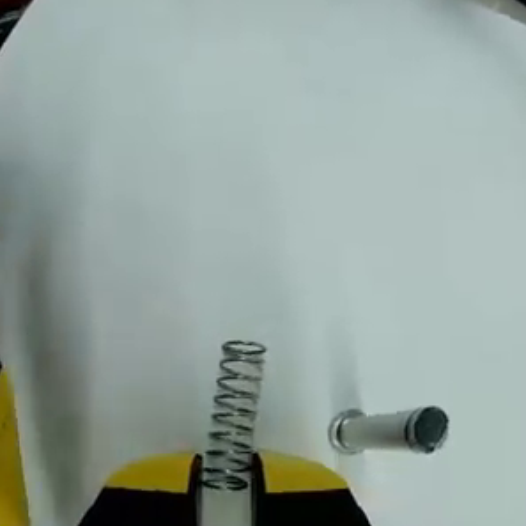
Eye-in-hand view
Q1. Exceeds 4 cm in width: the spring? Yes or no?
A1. no

